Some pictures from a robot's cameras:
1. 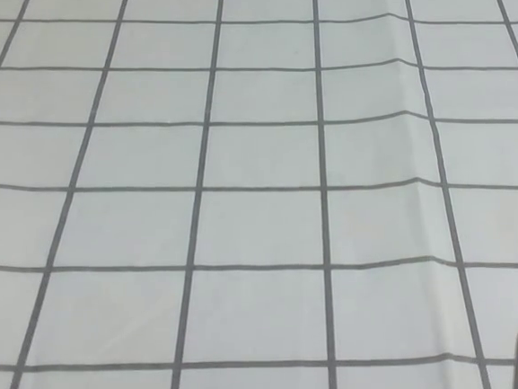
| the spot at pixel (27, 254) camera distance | 28.5 cm |
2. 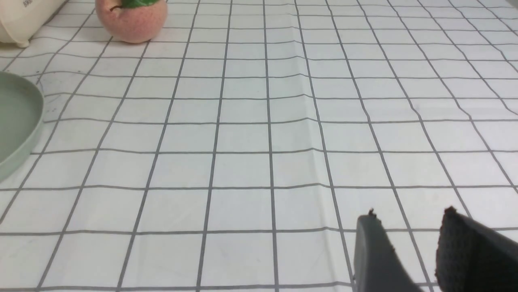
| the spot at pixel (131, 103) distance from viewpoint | 35.2 cm |
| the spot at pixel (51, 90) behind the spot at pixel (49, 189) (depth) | 9.1 cm |
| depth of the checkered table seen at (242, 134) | 32.3 cm |
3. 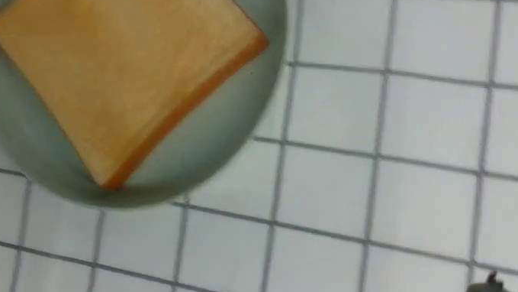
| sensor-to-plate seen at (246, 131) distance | 34.1 cm |
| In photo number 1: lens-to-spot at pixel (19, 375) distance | 25.0 cm |
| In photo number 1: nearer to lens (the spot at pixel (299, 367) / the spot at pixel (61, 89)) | the spot at pixel (299, 367) |
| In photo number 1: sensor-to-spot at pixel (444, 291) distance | 26.6 cm |
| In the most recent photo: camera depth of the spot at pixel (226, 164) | 33.4 cm |
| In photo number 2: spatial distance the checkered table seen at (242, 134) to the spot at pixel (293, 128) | 4.6 cm |
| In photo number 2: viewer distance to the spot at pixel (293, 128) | 32.8 cm |
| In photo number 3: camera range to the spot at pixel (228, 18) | 33.5 cm |
